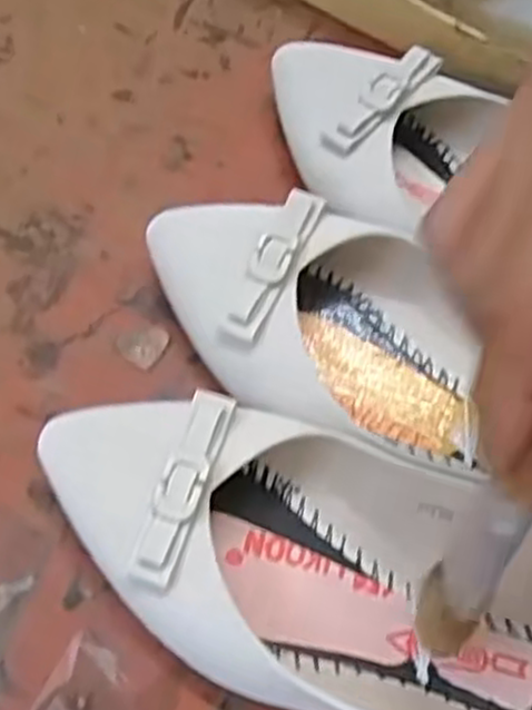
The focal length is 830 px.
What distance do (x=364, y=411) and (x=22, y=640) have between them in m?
0.155

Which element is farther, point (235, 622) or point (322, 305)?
point (322, 305)

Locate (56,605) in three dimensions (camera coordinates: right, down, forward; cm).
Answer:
(-7.8, 9.3, 30.8)

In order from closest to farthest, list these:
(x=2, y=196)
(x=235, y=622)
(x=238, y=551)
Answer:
(x=235, y=622)
(x=238, y=551)
(x=2, y=196)

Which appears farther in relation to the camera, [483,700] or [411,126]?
[411,126]

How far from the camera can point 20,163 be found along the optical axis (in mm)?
393

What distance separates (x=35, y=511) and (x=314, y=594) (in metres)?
0.112

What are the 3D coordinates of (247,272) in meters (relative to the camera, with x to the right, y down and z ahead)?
(-0.007, -0.032, 0.323)

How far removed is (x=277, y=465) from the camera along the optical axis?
1.050 feet

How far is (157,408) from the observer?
31.1 centimetres

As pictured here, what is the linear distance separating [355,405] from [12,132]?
0.217 metres

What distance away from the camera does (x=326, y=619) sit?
30.3 centimetres

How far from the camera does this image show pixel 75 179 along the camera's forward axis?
15.33 inches

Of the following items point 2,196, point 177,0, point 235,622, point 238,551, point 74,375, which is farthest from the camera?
point 177,0

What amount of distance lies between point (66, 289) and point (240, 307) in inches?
3.62

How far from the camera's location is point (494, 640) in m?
0.298

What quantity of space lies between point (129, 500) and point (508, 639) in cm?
14.1

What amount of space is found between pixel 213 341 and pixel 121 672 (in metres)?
0.126

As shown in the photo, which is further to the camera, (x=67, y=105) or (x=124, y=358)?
(x=67, y=105)

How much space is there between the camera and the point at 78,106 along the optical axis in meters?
0.410

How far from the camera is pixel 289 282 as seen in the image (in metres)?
0.325

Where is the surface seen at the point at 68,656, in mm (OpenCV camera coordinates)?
(-71, 108, 300)

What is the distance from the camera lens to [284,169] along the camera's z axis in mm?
393
